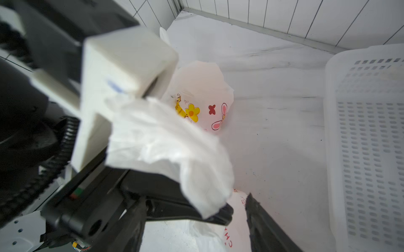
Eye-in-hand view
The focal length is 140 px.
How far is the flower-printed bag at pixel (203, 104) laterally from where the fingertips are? Right: 1.3 cm
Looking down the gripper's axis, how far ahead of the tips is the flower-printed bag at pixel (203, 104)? 23.6 cm
